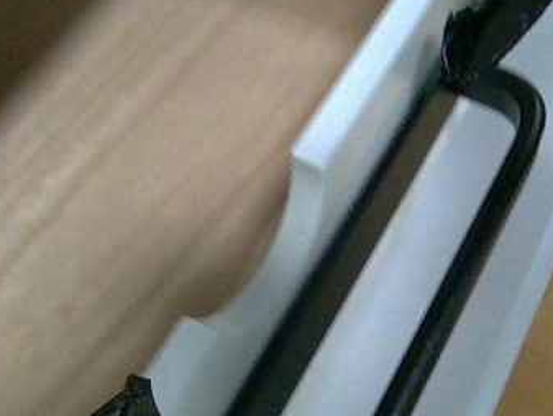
If you stretched a string from pixel (137,212) straight to pixel (227,224), how long would it be? Report lengths in m. Number only.
0.036

How far away from the viewer does pixel (228,234) sit? Report lengths in m. Number only.
0.237

Along the viewing direction, how far away is pixel (227,224)? Report lengths in m. Number only.
0.239

